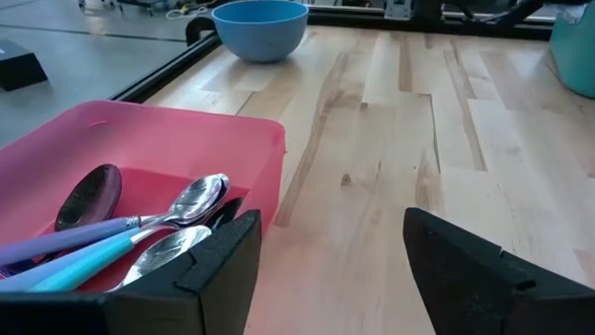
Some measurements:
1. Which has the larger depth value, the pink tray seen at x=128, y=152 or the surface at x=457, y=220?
The pink tray seen at x=128, y=152
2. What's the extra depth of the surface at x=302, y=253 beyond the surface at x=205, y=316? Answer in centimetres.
17.1 cm
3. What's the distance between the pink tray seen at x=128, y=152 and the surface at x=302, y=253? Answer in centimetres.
19.2 cm
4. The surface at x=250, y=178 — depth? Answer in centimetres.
28.6 cm
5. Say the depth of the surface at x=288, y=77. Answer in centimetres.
48.0 cm
